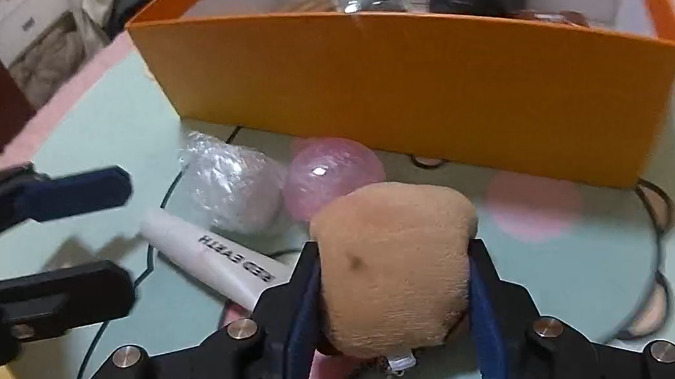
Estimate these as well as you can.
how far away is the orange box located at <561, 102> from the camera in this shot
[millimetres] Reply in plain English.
The distance between the lens and the orange box located at <561, 102> is 112 mm.
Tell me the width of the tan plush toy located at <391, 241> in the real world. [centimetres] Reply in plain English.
The tan plush toy located at <391, 241> is roughly 3.8 cm across.
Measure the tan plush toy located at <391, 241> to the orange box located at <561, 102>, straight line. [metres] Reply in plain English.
Straight-line distance, the tan plush toy located at <391, 241> to the orange box located at <561, 102>: 0.064 m.
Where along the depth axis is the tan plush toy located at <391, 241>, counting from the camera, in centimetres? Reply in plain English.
Relative to the camera, the tan plush toy located at <391, 241> sits at a depth of 10.1 cm.
